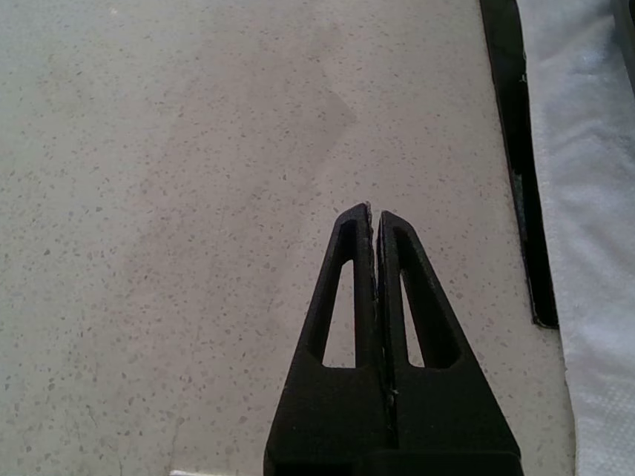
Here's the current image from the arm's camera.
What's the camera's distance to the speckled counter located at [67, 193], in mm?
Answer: ~329mm
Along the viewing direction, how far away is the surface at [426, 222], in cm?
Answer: ~33.0cm
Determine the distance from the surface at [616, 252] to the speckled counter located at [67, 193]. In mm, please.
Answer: ~376mm
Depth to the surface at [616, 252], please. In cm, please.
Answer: ~32.5cm
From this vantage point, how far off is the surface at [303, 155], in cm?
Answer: ~35.5cm
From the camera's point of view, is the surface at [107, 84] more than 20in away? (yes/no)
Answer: no
